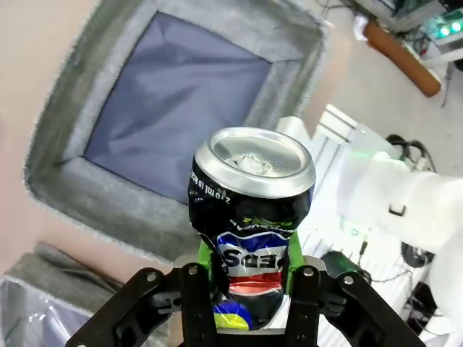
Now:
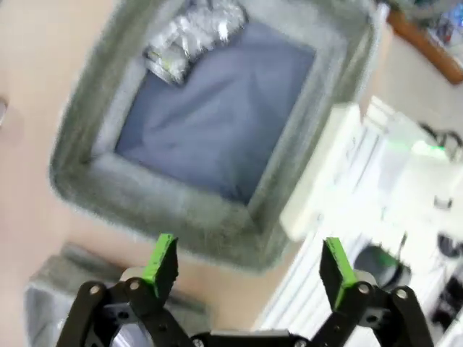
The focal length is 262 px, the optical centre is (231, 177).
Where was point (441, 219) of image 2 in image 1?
[396, 225]
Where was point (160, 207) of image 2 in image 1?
[122, 209]
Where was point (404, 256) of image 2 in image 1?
[364, 262]
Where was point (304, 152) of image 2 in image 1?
hidden
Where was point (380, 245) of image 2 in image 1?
[340, 250]
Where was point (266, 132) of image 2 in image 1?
hidden
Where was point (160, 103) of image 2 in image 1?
[125, 112]
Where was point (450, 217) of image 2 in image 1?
[404, 223]
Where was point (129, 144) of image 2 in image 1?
[96, 151]
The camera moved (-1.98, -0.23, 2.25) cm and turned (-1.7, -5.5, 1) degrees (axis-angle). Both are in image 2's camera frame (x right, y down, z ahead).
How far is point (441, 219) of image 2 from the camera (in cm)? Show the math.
In image 1: (396, 225)
Lens distortion: too large to triangulate
Estimated depth ≈ 28.3 cm
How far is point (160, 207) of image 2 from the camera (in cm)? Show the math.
In image 1: (122, 209)
Lens distortion: too large to triangulate
Estimated depth ≈ 26.3 cm
